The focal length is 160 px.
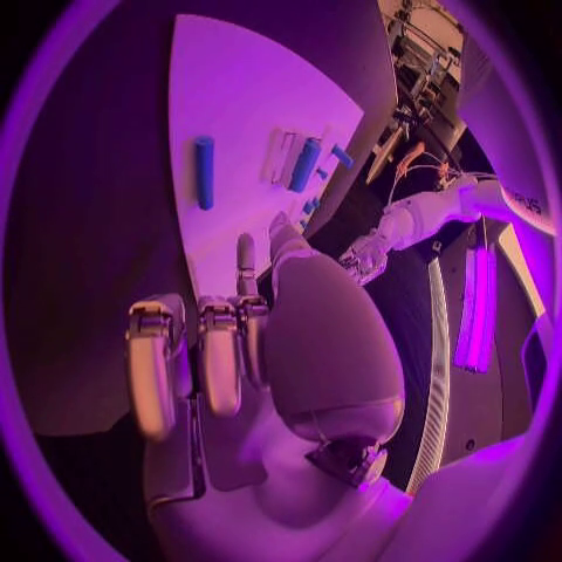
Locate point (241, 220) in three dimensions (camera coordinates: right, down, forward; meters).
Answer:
(-0.048, -0.064, 0.204)

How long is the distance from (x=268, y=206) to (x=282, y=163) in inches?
2.79

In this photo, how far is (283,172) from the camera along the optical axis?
18.1 centimetres

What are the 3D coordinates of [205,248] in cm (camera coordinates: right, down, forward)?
(-8.9, -3.1, 18.1)

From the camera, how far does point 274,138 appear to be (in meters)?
0.145

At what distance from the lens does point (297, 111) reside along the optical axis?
138mm

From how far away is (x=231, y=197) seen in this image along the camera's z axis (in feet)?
0.525

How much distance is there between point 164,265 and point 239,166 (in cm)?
11.5

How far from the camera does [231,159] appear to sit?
12.6 cm

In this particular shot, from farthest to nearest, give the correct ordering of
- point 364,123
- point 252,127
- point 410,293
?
point 410,293 → point 364,123 → point 252,127

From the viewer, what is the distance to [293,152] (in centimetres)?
16.4

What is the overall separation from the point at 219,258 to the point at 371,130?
55.5 centimetres

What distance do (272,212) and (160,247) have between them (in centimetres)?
17.5

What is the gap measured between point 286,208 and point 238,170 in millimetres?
155

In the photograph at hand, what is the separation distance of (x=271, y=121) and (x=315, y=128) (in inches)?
3.65

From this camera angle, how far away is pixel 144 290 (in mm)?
138

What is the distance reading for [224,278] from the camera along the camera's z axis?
26.4 cm

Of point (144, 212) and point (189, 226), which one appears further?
point (189, 226)

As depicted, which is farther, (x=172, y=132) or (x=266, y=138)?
(x=266, y=138)

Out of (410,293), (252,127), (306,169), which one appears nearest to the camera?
(252,127)

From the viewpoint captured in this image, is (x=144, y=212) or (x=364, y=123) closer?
(x=144, y=212)

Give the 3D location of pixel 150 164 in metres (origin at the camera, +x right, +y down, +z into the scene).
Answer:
(-0.088, -0.064, 0.077)

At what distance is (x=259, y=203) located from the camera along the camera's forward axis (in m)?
0.208
